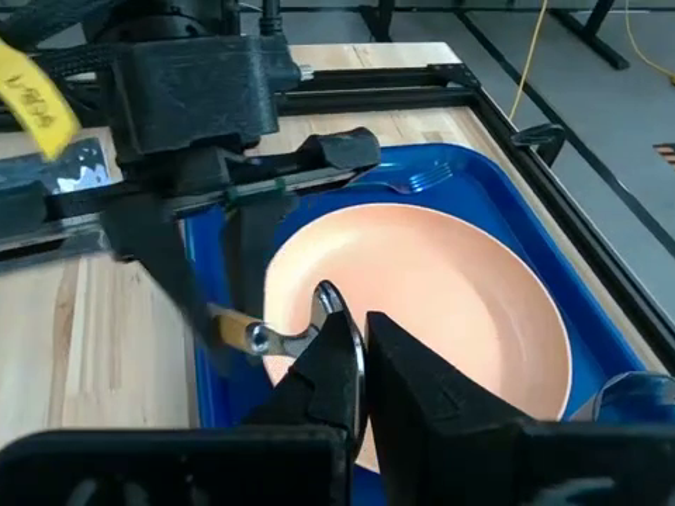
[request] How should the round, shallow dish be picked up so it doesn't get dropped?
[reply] Grip it firmly by the rim and keep it level while lifting.
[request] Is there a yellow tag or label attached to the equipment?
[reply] Yes, a yellow tag with writing on it is visible at the left.
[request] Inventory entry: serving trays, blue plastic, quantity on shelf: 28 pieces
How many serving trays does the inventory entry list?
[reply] 28 pieces
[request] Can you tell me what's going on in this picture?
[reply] Robotic grippers are working over a tabletop, with a shiny metal utensil held near a peach-coloured dish on a blue tray.
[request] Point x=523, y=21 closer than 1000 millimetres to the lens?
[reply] No.
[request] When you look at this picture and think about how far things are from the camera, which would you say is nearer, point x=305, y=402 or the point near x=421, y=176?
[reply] Point x=305, y=402.
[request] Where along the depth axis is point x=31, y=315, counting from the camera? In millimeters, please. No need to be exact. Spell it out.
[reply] Three hundred fifty-eight millimetres.
